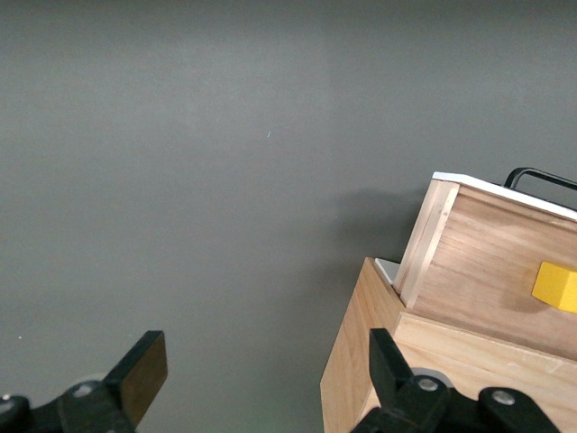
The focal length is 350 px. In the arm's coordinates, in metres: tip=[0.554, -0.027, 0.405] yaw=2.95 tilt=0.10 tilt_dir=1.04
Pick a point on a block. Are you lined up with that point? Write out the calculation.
Block: pixel (555, 283)
Going straight down, the gripper lands at: (293, 211)
Error right in the picture ≈ 0.314 m
Error up in the picture ≈ -0.065 m
Picture right, in the arm's axes = (cos(yaw), sin(yaw)) = (cos(2.95), sin(2.95)) = (-0.982, 0.190)
Picture up, in the arm's axes = (-sin(yaw), cos(yaw)) = (-0.190, -0.982)
Move = error right × picture right + error up × picture up = 0.314 × (-0.982, 0.190) + (-0.065) × (-0.190, -0.982) = (-0.296, 0.123) m
Goal = tip + move = (0.554, -0.027) + (-0.296, 0.123) = (0.258, 0.096) m
Distance to move = √((-0.296)² + 0.123²) = 0.321 m
Lined up (within 0.02 m)? 0.321 ≥ 0.02, so no
